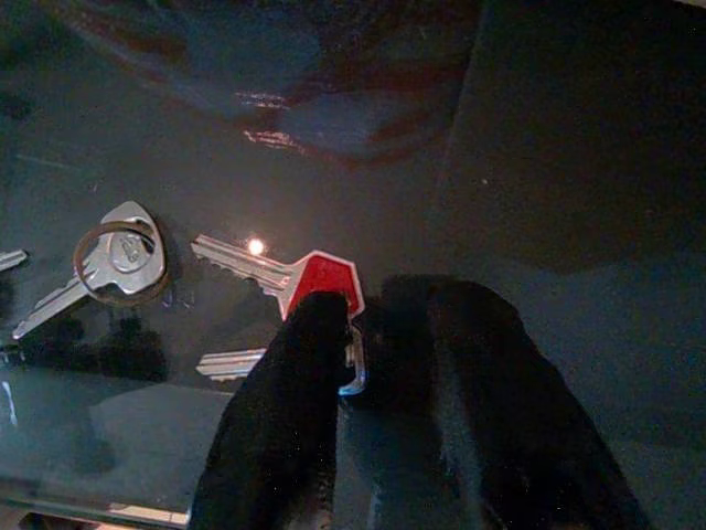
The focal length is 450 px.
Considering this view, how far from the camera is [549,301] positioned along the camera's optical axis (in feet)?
0.38

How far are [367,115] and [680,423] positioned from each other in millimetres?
112

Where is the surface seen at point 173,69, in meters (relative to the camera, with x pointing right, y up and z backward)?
(-0.051, 0.054, -0.127)

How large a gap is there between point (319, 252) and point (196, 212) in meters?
0.04

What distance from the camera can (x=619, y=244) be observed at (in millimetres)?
115

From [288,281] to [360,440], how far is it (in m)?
0.05

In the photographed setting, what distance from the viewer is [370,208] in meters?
0.12

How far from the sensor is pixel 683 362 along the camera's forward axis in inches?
4.41

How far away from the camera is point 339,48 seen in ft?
0.40

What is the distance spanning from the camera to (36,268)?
12.8 cm

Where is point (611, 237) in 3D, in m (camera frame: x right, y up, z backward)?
(0.067, 0.006, -0.115)

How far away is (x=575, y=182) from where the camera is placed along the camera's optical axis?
0.12 meters

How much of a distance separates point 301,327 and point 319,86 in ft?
0.24

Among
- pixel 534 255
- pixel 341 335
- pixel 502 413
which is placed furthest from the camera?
pixel 534 255

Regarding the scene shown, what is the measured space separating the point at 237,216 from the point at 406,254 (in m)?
0.05

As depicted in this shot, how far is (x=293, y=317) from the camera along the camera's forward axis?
0.10 meters

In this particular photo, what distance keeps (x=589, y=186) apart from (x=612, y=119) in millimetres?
18

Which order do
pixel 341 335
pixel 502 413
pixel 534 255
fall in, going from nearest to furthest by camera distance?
pixel 502 413 → pixel 341 335 → pixel 534 255

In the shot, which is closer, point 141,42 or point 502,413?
point 502,413

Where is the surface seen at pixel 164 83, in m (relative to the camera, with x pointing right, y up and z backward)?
(-0.054, 0.051, -0.128)

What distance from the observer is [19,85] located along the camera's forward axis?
133mm

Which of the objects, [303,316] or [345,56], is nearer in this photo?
[303,316]
